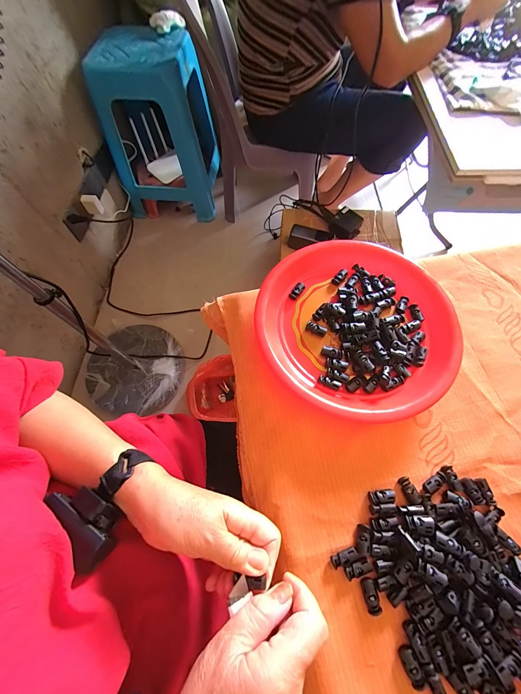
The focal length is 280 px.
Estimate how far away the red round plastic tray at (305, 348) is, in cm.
37.2
